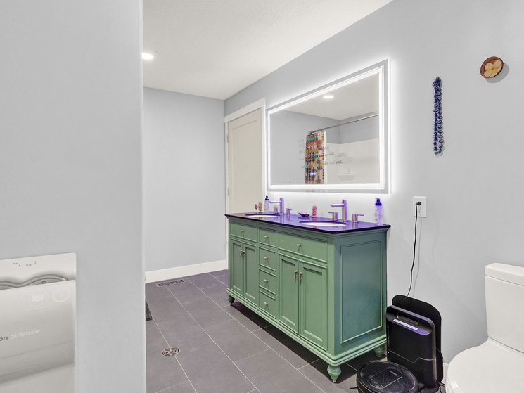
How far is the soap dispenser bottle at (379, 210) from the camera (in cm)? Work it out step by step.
Opposite edges: (378, 198), (378, 224)
Real size ~ 19.4 cm
Size in pixels = 224 - 198 = 26 px
Focal length ~ 300 px
Depth = focal length * real size / size in pixels = 300 * 19.4 / 26 = 223.8 cm
